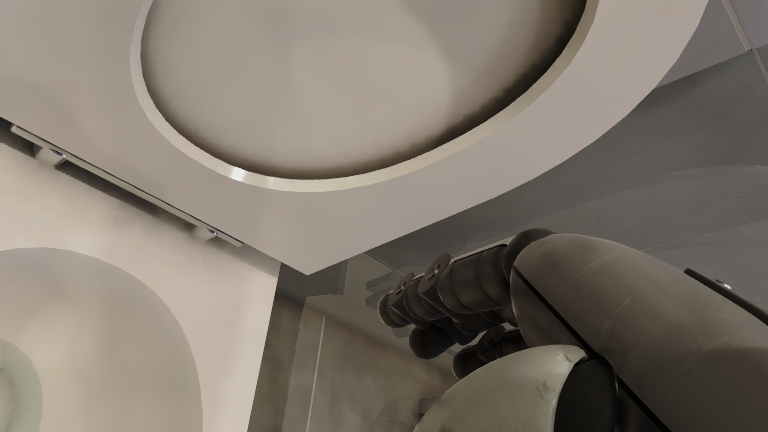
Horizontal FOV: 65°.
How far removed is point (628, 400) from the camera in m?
0.067

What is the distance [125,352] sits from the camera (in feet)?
1.967

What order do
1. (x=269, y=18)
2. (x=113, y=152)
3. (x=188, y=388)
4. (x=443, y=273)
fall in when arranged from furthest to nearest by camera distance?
(x=188, y=388) → (x=113, y=152) → (x=269, y=18) → (x=443, y=273)

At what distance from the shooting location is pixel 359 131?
474 mm

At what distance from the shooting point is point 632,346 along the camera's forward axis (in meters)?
0.072

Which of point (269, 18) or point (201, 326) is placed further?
point (201, 326)

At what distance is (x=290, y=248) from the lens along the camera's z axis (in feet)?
1.904

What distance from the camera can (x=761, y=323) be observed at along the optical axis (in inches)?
2.77

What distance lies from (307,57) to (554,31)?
0.542 feet

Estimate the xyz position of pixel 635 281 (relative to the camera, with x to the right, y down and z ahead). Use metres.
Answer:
(0.035, 0.009, 0.083)

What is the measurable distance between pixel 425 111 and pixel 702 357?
0.402m

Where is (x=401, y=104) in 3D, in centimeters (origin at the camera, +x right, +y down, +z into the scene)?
(1.3, -8.3, 44.9)

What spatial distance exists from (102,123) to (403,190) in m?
0.232

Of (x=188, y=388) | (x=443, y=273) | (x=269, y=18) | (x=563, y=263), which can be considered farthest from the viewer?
(x=188, y=388)

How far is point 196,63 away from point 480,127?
8.09 inches

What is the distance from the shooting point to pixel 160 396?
1.878 feet

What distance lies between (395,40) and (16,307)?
45.5 centimetres

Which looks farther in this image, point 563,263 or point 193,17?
point 193,17

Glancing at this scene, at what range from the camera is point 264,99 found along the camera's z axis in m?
0.447

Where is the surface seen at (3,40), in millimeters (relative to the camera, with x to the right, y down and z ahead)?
(-239, -110, 379)

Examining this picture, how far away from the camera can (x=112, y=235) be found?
524mm

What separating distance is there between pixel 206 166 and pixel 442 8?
22.2cm

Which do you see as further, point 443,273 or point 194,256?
point 194,256
